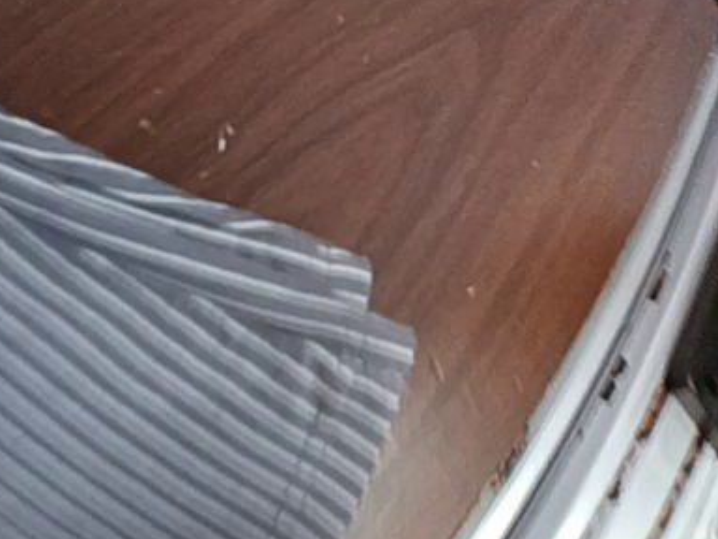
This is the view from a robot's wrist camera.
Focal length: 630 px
The camera is separated from the spot at (27,204) by 5.4in.
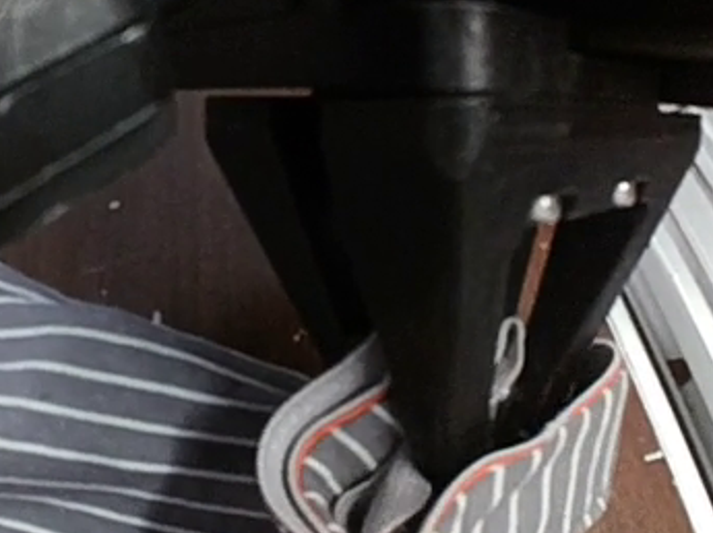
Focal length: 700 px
The camera is separated from the spot at (277,172) by 3.8in.
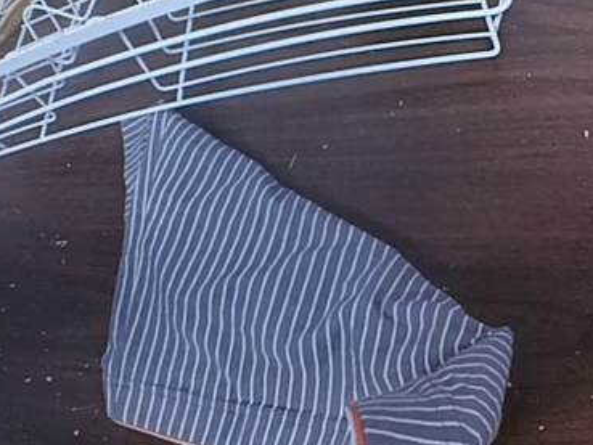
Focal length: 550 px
The camera is separated from the spot at (550,277) by 9.6in.
